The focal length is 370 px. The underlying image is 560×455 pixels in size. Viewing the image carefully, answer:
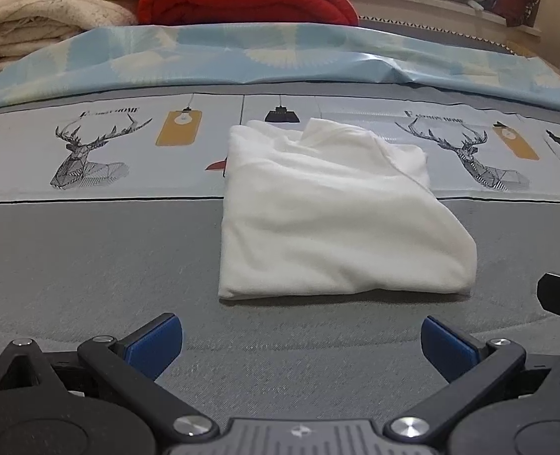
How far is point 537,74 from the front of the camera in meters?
0.918

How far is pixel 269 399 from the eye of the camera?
263mm

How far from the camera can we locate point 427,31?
1244mm

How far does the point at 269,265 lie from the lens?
0.337 meters

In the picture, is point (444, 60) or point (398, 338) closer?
point (398, 338)

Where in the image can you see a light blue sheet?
[265,55]

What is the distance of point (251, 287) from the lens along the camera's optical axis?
1.069ft

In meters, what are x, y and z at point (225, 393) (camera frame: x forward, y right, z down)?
(0.265, -0.043, 0.128)

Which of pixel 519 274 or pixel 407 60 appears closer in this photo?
pixel 519 274

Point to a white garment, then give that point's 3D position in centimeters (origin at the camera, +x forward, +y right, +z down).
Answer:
[334,214], at (36.1, 5.3, -1.2)

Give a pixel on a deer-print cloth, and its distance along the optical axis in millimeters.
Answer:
(80, 150), 528 millimeters

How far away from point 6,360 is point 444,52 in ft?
3.740

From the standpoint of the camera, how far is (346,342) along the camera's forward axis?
0.986 ft

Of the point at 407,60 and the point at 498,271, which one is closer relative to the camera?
the point at 498,271

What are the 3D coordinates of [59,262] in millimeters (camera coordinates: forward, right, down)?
(358, -244, 38)

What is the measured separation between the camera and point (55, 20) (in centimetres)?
77.0

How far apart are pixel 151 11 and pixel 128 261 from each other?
29.91 inches

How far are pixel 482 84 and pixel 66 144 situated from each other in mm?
923

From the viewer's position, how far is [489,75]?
2.881 ft

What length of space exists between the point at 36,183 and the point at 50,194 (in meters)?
0.049
